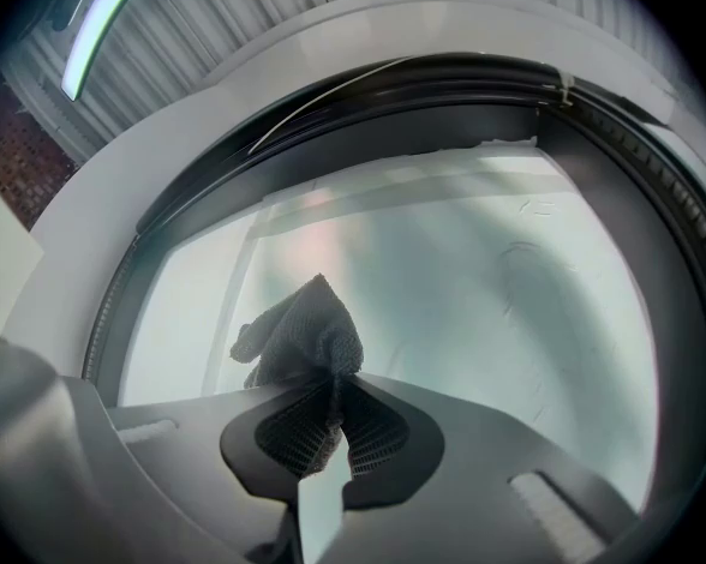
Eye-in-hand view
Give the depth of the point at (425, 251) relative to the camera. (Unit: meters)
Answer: Somewhere near 0.134 m.
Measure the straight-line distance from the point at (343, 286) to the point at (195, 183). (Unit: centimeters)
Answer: Straight line: 27.8 cm.
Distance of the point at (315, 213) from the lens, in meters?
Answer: Depth: 0.196 m.
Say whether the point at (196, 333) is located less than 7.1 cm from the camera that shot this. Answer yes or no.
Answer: No.
